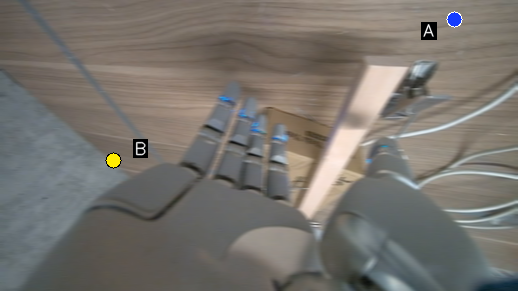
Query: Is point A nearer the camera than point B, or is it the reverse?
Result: Point A sits closer.
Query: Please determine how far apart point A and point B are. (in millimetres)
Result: Approximately 766 mm.
